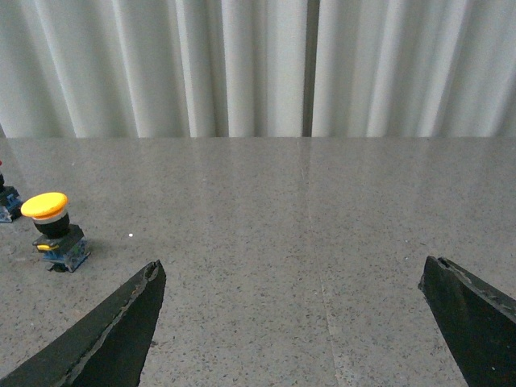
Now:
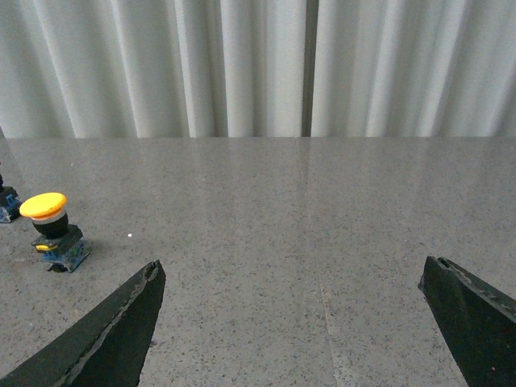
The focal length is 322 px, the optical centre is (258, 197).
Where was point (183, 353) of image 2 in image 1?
[184, 353]
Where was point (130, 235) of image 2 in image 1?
[131, 234]
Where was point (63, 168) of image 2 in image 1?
[64, 168]
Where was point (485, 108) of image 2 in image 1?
[486, 108]
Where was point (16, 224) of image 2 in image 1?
[17, 224]
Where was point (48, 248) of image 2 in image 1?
[49, 248]
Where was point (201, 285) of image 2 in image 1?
[202, 285]
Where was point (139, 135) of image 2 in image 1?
[139, 135]
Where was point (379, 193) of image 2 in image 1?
[380, 193]
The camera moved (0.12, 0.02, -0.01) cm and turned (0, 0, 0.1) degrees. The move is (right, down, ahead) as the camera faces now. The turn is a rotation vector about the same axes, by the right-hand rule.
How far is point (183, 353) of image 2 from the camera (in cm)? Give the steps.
Match in image 1: (184, 353)
Lens distortion: small
With the camera's turn undone = (184, 353) rotated by (0, 0, -0.1) degrees = (184, 353)
Shift in x = 184 - 183 = 1 px, too small to triangulate
Estimated depth ≈ 25.5 cm
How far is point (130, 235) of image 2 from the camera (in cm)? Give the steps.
Match in image 1: (131, 234)
Lens distortion: small
With the camera's turn undone = (131, 234) rotated by (0, 0, -0.1) degrees = (131, 234)
Shift in x = 131 - 130 = 1 px, too small to triangulate
Estimated depth ≈ 38.9 cm
